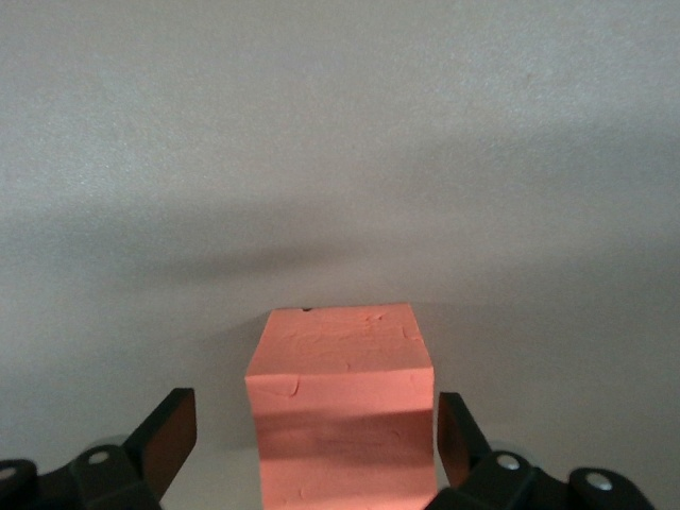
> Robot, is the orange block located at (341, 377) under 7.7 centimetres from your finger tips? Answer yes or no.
yes
